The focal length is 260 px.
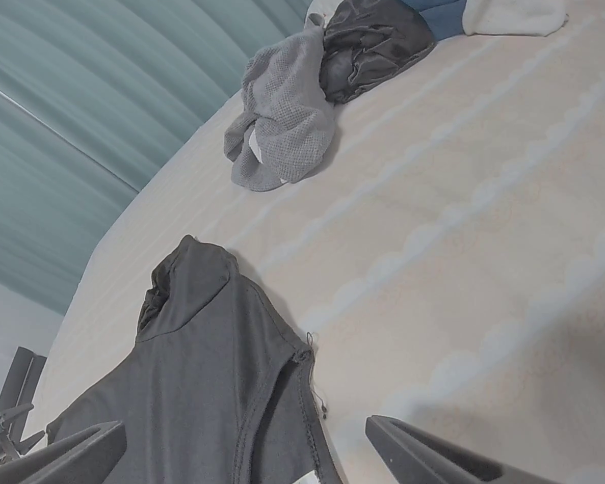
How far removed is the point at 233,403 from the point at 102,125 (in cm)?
158.0

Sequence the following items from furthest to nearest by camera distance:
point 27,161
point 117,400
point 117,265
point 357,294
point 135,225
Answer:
point 27,161 > point 135,225 > point 117,265 > point 117,400 > point 357,294

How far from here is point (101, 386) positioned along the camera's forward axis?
275 millimetres

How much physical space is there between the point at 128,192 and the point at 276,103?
4.979 feet

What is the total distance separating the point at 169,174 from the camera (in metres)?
0.85

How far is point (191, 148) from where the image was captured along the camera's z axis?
0.88 metres

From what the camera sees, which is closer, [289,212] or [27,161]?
[289,212]

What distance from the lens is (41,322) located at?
5.053 ft

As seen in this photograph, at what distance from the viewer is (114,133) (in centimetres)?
117.8

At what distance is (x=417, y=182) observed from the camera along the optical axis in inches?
8.05

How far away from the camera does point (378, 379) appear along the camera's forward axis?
0.431ft

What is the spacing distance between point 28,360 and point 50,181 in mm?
1506

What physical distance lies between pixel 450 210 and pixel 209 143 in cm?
69.5

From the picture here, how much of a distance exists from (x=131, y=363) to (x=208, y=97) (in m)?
1.36

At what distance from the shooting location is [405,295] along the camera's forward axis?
0.15 metres

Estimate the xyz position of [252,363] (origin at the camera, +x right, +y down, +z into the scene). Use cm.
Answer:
(-3.3, 8.4, 16.9)

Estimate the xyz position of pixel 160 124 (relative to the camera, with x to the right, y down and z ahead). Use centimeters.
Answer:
(-71.2, -65.6, 124.4)

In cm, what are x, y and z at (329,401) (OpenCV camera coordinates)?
(1.9, 8.9, 13.6)

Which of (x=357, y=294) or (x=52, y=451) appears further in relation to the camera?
(x=357, y=294)

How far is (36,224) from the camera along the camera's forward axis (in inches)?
49.38

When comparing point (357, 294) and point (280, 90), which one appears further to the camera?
point (280, 90)

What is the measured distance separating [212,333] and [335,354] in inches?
4.69

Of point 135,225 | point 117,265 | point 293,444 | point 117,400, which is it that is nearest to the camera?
point 293,444
